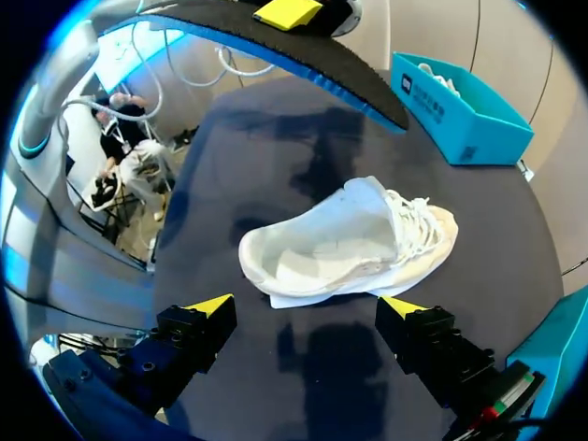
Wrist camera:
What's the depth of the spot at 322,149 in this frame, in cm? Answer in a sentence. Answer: The spot at 322,149 is at a depth of 38.5 centimeters.
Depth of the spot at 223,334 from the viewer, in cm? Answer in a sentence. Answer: Seen from the camera, the spot at 223,334 lies at a depth of 8.7 centimeters.
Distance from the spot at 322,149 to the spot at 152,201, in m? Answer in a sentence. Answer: The 3D distance between the spot at 152,201 and the spot at 322,149 comes to 1.665 meters.
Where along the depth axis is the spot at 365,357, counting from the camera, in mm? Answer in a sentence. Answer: The spot at 365,357 sits 199 millimeters from the camera.
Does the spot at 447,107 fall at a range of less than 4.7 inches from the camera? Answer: no
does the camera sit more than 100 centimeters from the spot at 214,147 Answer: no
